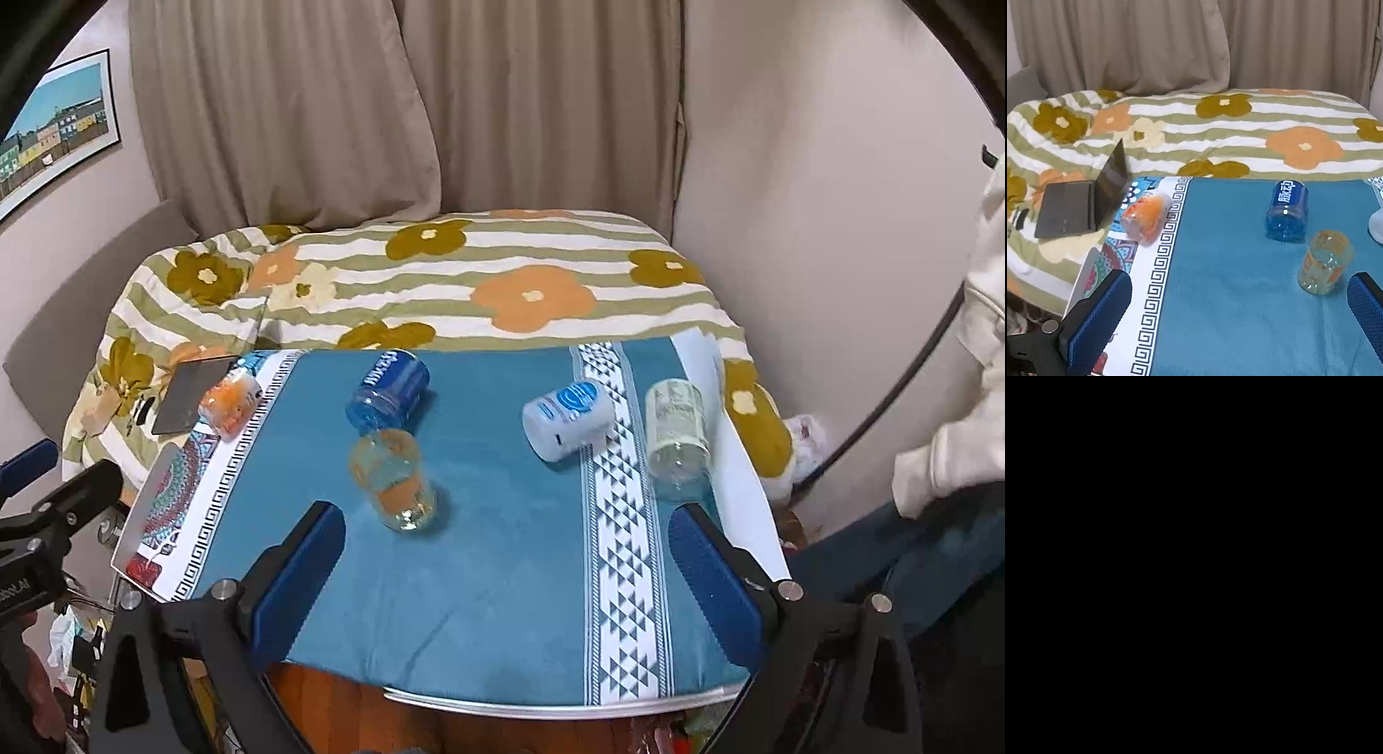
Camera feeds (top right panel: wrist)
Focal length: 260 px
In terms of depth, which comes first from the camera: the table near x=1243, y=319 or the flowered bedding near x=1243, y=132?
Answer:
The table.
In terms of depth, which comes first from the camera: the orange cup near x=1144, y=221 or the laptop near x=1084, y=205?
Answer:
The orange cup.
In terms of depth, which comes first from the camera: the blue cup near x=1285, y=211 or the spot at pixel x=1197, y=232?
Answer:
The blue cup near x=1285, y=211.
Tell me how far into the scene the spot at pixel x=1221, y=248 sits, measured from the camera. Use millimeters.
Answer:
About 399 millimeters.
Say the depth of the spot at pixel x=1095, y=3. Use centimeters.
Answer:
About 108.3 centimeters.
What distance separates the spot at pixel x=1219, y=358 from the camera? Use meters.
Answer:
About 0.268 meters.
